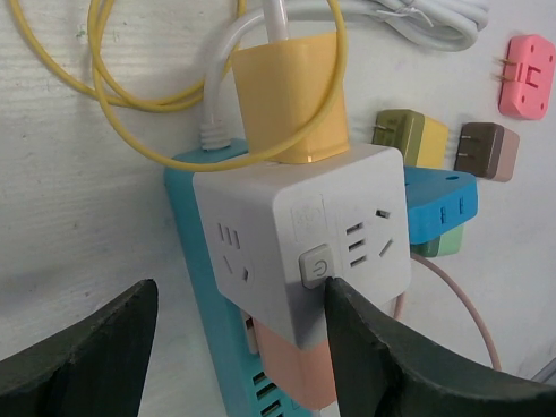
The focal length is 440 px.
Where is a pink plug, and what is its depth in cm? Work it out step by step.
Location: (531, 61)
Edge pixels: (520, 117), (534, 35)
Size in pixels = sqrt((534 - 520)**2 + (117 - 35)**2) = 83 px
Real size ~ 6.5 cm
Depth = focal length * real size / size in pixels = 440 * 6.5 / 83 = 34.5 cm
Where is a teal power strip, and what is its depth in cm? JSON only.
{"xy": [256, 406], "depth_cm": 21.8}
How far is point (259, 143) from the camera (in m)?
0.155
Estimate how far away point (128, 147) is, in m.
0.189
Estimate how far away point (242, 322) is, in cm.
19.9
